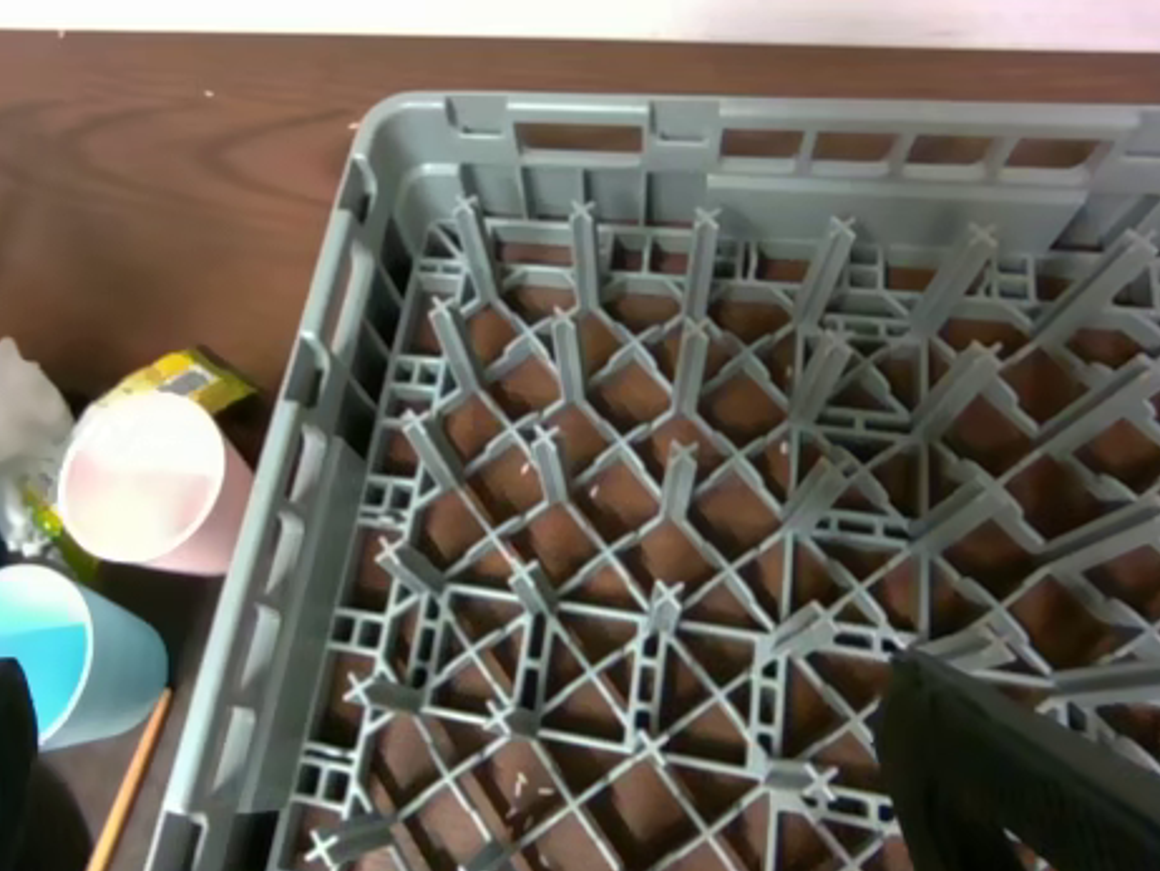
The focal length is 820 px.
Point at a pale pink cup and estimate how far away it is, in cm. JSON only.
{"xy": [154, 482], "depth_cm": 35.2}
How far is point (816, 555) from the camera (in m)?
0.36
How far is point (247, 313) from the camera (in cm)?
48.2
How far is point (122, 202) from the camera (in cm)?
53.5
